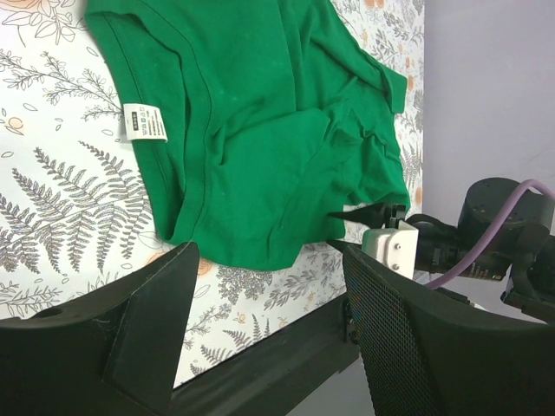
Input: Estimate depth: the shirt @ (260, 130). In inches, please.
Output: Maybe 14.5 in.
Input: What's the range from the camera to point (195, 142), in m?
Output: About 0.305 m from the camera.
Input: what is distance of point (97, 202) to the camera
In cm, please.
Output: That's 26.1 cm.
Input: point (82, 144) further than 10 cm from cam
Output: Yes
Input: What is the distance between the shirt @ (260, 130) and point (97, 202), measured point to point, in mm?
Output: Estimated: 182 mm.
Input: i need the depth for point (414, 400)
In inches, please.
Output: Roughly 3.0 in.
